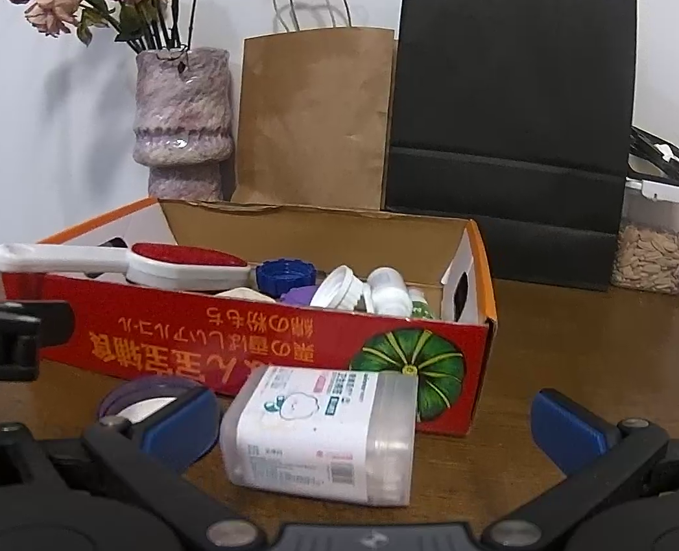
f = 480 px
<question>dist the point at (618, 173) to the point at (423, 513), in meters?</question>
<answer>0.398 meters</answer>
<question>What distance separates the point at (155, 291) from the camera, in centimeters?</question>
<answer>25.2 centimeters</answer>
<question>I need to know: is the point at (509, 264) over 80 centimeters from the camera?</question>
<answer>no</answer>
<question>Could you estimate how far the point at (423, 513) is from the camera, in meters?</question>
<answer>0.197 meters</answer>
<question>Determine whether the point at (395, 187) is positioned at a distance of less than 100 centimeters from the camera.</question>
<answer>yes</answer>
